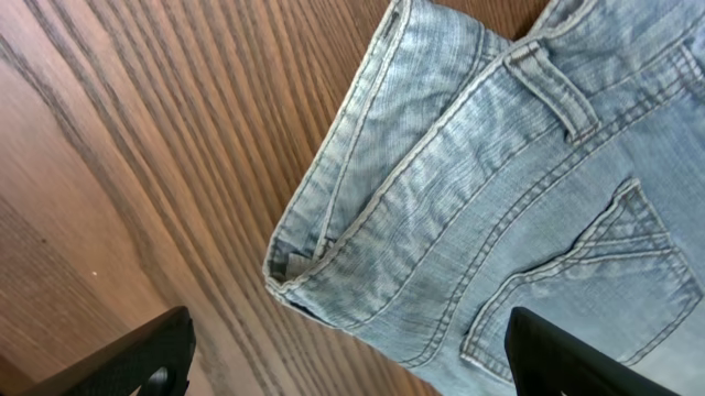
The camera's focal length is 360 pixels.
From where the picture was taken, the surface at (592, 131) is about 18.6 cm away.
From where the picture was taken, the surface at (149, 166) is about 16.5 cm away.
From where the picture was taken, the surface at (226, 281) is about 19.4 cm away.
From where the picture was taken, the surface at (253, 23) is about 14.9 cm away.
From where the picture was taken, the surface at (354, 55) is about 16.1 cm away.
